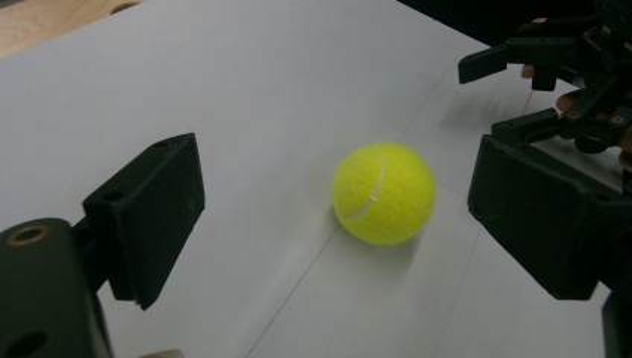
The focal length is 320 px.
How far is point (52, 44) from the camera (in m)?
0.283
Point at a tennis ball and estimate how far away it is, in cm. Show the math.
Location: (382, 185)
Edges: (331, 194), (434, 194)
Span in the image = 434 - 331 = 103 px
Physical span ≈ 6.2 cm
Depth = focal length * physical span / span in the image = 320 * 6.2 / 103 = 19.3 cm
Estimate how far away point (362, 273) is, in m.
0.216
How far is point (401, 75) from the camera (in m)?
0.353
